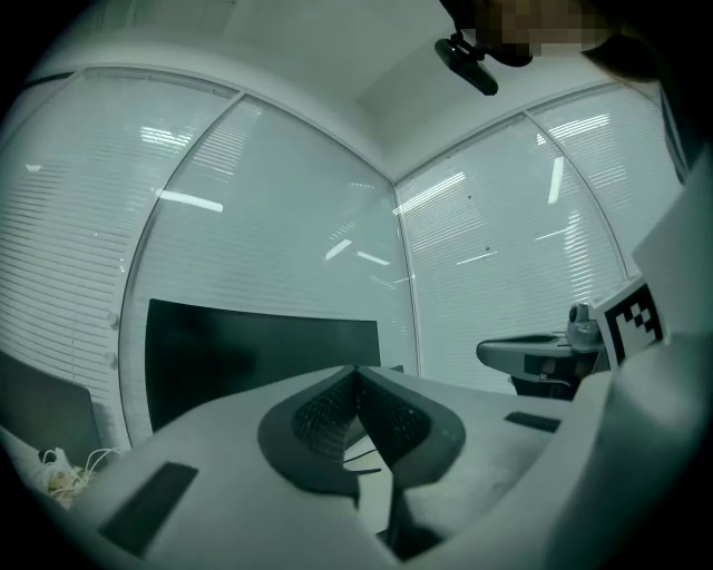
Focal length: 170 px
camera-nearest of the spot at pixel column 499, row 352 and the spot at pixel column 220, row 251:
spot at pixel column 499, row 352
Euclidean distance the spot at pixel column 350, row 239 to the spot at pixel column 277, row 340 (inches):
24
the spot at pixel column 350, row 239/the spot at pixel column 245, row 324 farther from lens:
spot at pixel column 350, row 239
